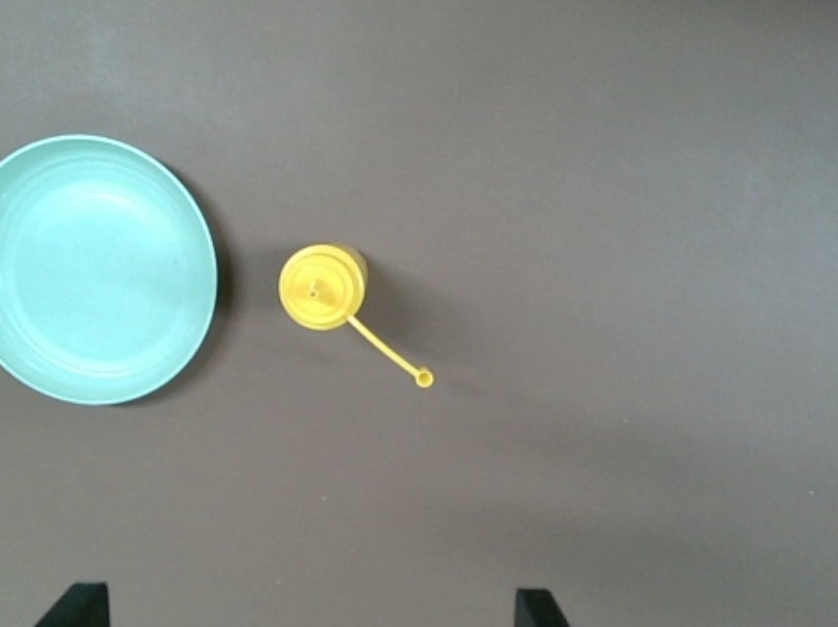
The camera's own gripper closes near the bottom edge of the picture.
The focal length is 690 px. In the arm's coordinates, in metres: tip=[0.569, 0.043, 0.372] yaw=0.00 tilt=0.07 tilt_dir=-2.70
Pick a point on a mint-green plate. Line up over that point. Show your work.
Mint-green plate: pixel (86, 254)
Spot straight below the gripper: (374, 358)
Offset right in the image ≈ -0.219 m
Offset up in the image ≈ 0.081 m
Image right, in the arm's axes = (cos(yaw), sin(yaw)) = (cos(0.00), sin(0.00)) = (1.000, 0.000)
Image up, in the arm's axes = (-sin(yaw), cos(yaw)) = (0.000, 1.000)
Move = offset right × image right + offset up × image up = -0.219 × (1.000, 0.000) + 0.081 × (0.000, 1.000) = (-0.219, 0.081) m
New position = tip + move = (0.569, 0.043) + (-0.219, 0.081) = (0.350, 0.124) m
Length of the move = √((-0.219)² + 0.081²) = 0.233 m
Lined up before the move (within 0.02 m)? 0.233 ≥ 0.02, so no
